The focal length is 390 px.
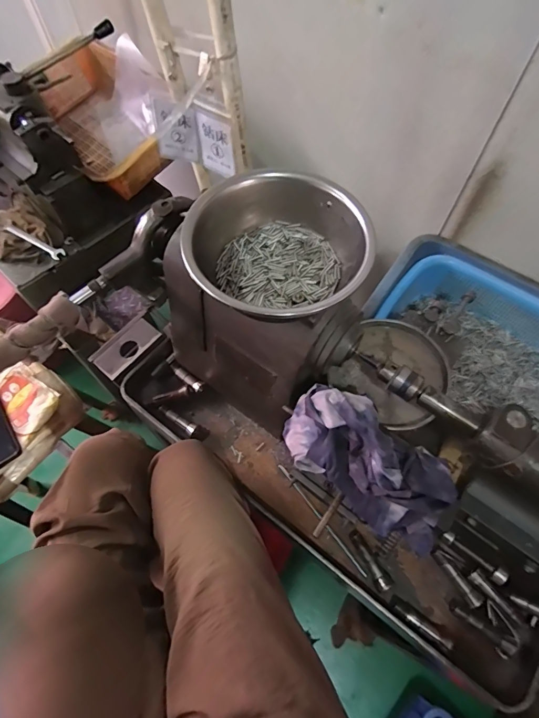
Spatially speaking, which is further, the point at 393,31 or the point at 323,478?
the point at 393,31

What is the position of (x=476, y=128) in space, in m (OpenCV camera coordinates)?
(0.322, -0.358, 0.612)

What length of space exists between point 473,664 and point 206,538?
0.381m

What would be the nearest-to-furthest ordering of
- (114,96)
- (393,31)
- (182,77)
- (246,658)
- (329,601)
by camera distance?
(246,658), (182,77), (393,31), (114,96), (329,601)

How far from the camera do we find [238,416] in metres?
0.657

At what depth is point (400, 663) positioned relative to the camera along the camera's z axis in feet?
3.453

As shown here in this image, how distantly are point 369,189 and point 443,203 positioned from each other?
6.35 inches

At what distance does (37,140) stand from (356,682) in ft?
4.645

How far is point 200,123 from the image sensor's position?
56.2 centimetres

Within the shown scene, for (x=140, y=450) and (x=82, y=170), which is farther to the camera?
(x=82, y=170)

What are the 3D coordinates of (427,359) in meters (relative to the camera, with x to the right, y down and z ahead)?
(0.204, 0.000, 0.509)

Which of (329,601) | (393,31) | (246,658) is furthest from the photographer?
(329,601)

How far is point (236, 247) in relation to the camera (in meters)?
0.440

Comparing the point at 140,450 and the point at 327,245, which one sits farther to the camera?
the point at 140,450

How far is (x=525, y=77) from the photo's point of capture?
529mm

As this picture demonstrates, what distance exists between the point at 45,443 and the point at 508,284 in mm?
791

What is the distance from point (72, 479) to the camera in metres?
0.474

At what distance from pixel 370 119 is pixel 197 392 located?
1.927 ft

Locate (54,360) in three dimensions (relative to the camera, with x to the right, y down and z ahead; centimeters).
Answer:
(-75.4, 0.5, 138.4)

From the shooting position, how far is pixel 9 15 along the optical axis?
1.465 m

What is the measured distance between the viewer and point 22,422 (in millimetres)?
643

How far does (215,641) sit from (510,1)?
0.816 m

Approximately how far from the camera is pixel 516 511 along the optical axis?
43.5cm
